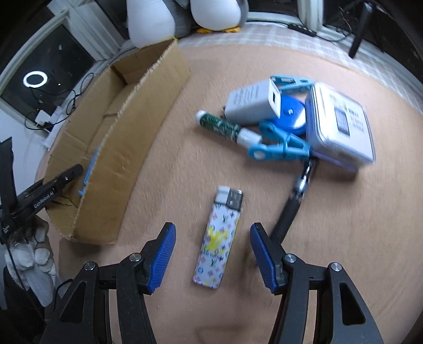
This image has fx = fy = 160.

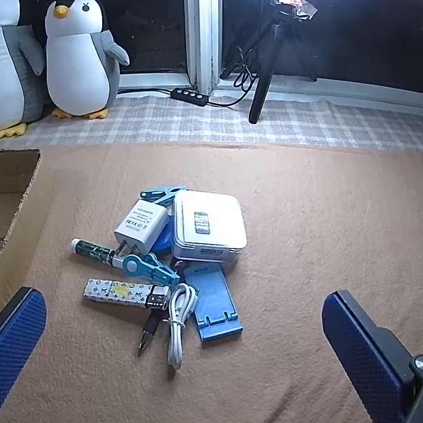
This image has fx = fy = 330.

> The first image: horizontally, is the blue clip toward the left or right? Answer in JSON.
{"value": "right"}
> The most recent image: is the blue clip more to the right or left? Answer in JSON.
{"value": "left"}
